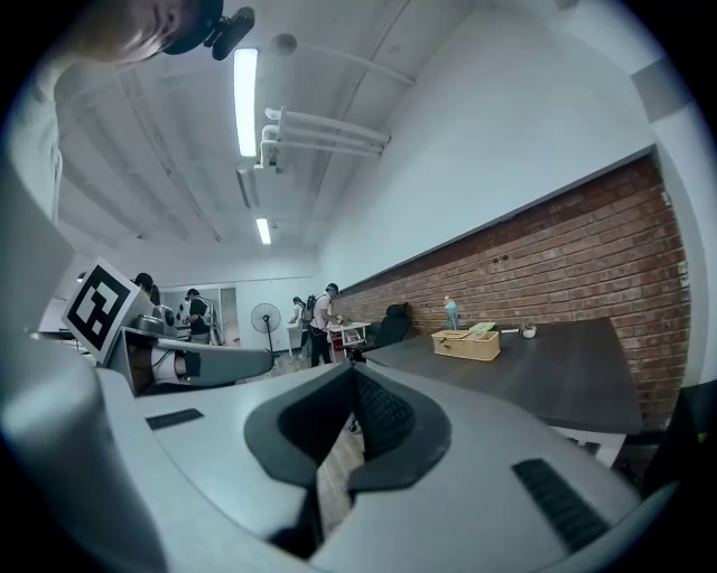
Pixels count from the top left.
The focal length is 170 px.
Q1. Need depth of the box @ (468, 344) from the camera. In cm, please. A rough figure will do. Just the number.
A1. 64

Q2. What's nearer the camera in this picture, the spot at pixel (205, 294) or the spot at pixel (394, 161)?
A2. spot at pixel (394, 161)

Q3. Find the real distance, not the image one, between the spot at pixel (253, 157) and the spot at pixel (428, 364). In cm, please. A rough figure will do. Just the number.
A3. 251

